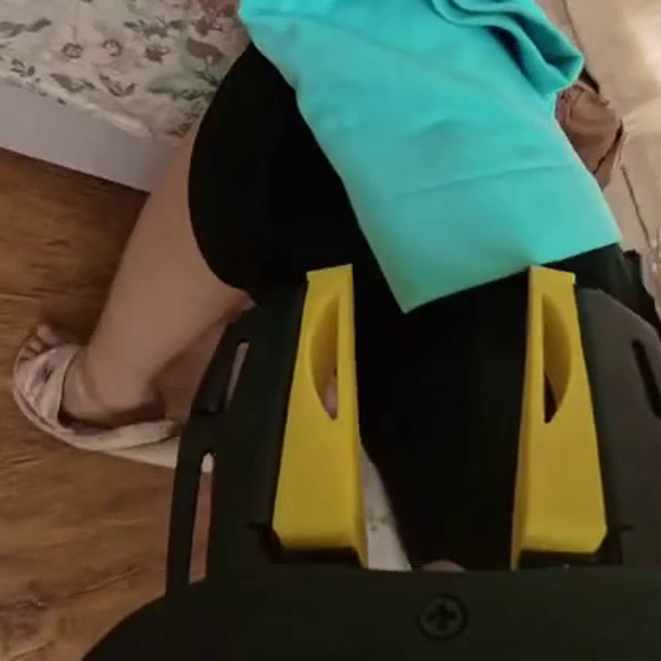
> what depth is point (x=105, y=255) at
[centimetres]
Looks like 70.4 centimeters.
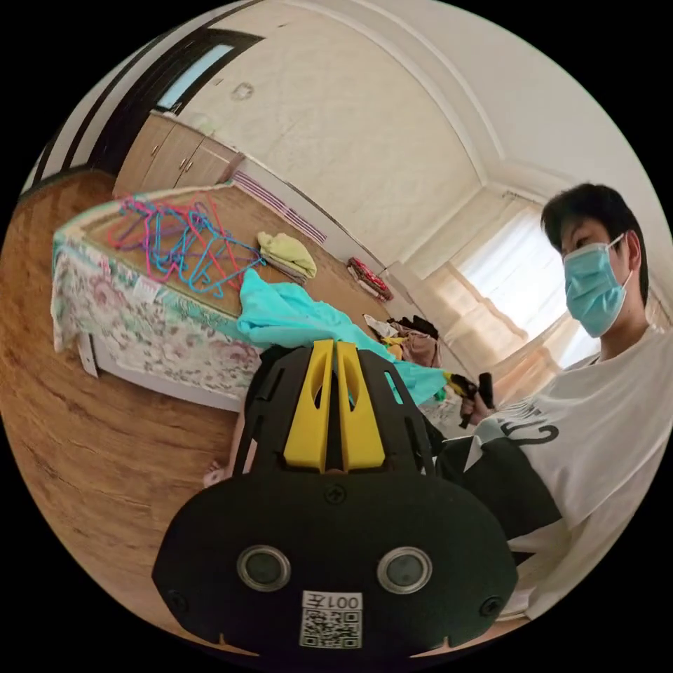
> what depth is point (x=296, y=387) at
[centimetres]
Looks like 8.6 centimeters.
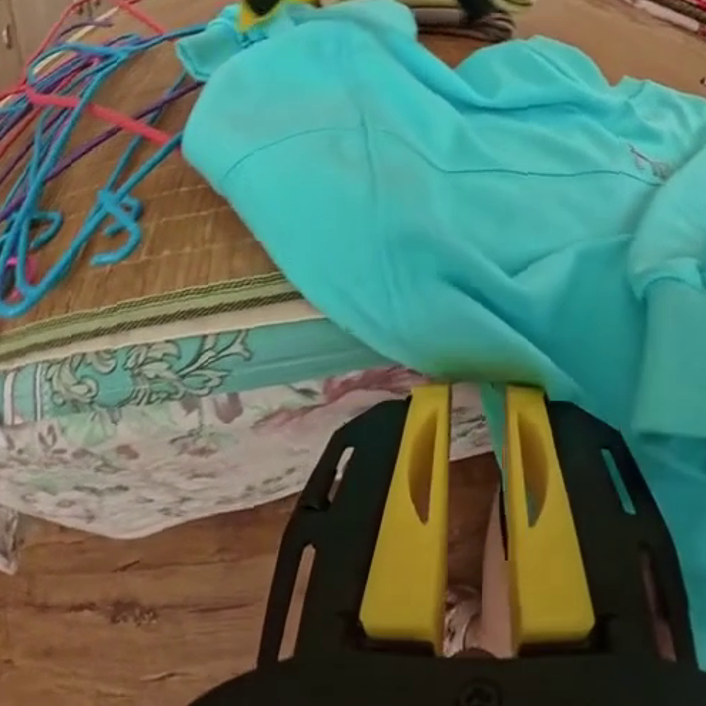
> what depth is point (x=223, y=432) at
[centimetres]
Looks like 24.8 centimeters.
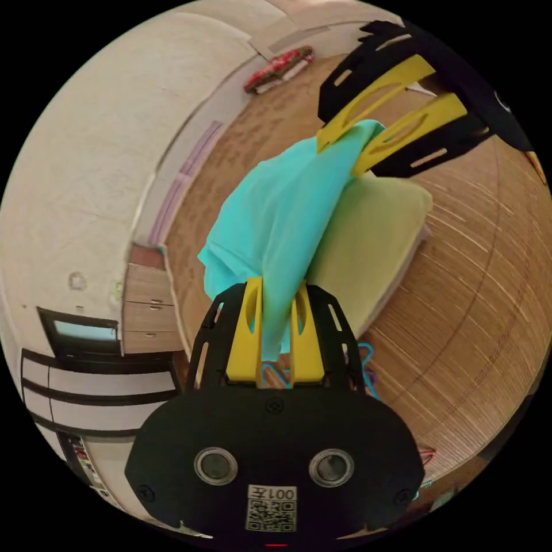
> what depth is point (x=159, y=269) at
[centimetres]
Looks like 111.3 centimeters.
